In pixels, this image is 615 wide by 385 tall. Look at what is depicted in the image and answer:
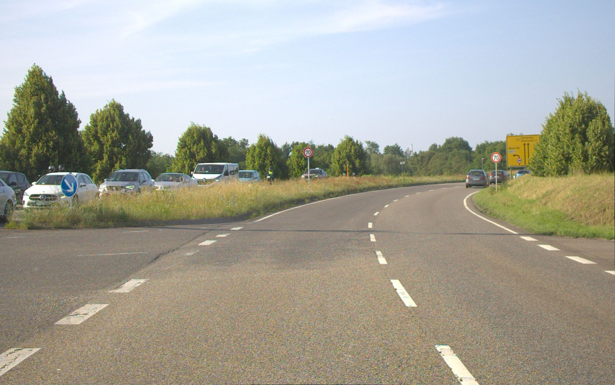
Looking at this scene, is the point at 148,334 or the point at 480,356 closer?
the point at 480,356

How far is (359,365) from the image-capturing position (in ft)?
28.7

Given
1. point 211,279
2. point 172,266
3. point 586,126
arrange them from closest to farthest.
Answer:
point 211,279
point 172,266
point 586,126

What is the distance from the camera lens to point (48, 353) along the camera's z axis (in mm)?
9189

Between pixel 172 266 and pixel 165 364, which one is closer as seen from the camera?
pixel 165 364

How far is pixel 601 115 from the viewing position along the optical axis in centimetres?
6089

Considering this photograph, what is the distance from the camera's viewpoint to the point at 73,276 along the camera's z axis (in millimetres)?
15595

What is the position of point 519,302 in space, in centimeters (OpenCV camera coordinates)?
(256, 135, 1312)

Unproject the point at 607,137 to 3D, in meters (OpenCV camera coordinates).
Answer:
(16.43, -2.77, 59.70)

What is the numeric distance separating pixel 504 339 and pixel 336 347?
1.68 metres

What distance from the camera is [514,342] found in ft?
33.1

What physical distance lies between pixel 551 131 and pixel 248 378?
2780 inches

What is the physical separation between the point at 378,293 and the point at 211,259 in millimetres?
5511

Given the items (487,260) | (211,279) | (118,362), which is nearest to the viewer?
(118,362)

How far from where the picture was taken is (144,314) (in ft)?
37.8

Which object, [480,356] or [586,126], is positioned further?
[586,126]

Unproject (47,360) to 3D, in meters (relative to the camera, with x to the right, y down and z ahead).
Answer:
(-2.07, 1.37, 8.83)

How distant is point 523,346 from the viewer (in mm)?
9827

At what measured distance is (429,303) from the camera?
1276cm

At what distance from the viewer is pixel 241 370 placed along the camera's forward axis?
8493 mm

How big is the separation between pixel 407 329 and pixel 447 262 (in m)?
8.13

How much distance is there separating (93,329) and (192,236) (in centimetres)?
1474

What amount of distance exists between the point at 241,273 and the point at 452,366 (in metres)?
8.00
